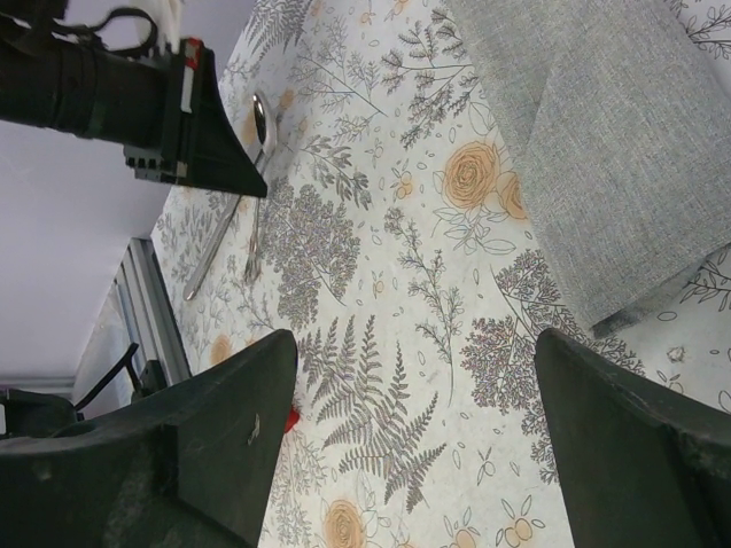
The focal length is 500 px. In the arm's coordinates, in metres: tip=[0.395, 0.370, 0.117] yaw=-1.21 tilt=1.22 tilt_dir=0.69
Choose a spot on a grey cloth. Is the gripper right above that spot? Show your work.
Grey cloth: pixel (651, 184)
Going straight down, the gripper lands at: (577, 355)
Gap right in the picture ≈ 0.047 m
Gap up in the picture ≈ 0.063 m
Picture right, in the arm's axes = (cos(yaw), sin(yaw)) = (cos(-1.21), sin(-1.21)) = (0.353, -0.936)
Picture up, in the arm's axes = (-sin(yaw), cos(yaw)) = (0.936, 0.353)
Move = gap right · picture right + gap up · picture up = 0.047 · (0.353, -0.936) + 0.063 · (0.936, 0.353) = (0.076, -0.022) m
New position = tip + move = (0.395, 0.370) + (0.076, -0.022) = (0.471, 0.348) m
Distance to move = √(0.076² + (-0.022)²) = 0.079 m
Lined up (within 0.02 m)? 0.079 ≥ 0.02, so no
